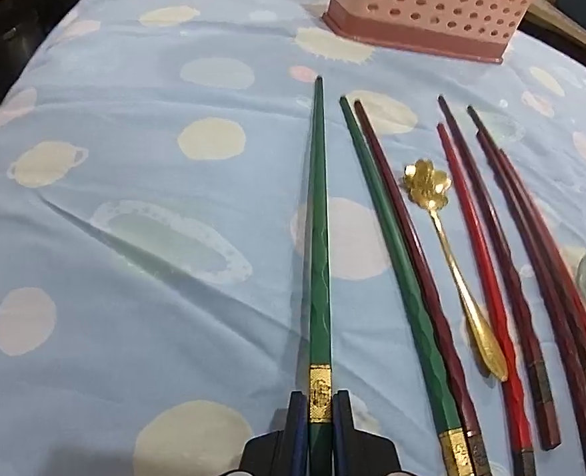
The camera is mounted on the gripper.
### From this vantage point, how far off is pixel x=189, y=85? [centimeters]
~23.7 centimeters

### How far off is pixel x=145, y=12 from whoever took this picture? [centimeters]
~30.3 centimeters

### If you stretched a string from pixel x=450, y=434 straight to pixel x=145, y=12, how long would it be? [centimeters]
~37.2 centimeters

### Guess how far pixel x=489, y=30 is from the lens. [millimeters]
~325 millimeters

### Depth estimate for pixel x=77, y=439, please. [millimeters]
~113 millimeters

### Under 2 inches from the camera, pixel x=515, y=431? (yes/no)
no

